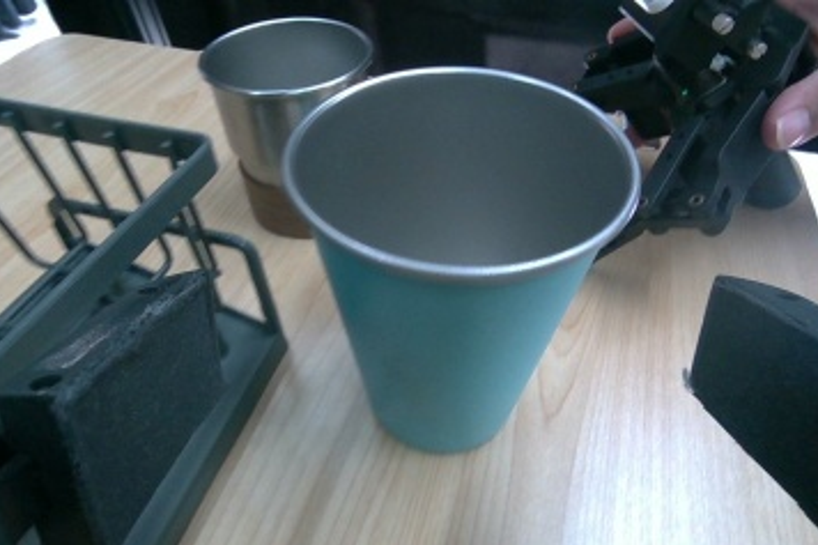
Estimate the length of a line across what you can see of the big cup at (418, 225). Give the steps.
Physical span ≈ 7.7 cm
Opposite edges: (287, 145), (561, 313)
Span in pixels = √((561 − 287)² + (313 − 145)²) = 321 px
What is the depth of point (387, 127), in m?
0.150
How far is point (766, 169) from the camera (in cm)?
26.3
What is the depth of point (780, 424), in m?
0.075
